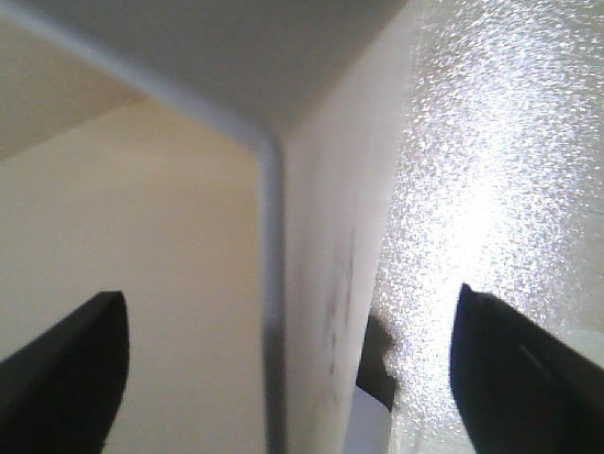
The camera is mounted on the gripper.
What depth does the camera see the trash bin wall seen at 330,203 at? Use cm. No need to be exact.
10 cm

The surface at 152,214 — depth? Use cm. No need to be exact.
39 cm

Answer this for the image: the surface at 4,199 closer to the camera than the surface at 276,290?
no

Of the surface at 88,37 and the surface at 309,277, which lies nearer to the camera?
the surface at 88,37

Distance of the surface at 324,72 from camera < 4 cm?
no

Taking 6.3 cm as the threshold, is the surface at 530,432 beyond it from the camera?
yes

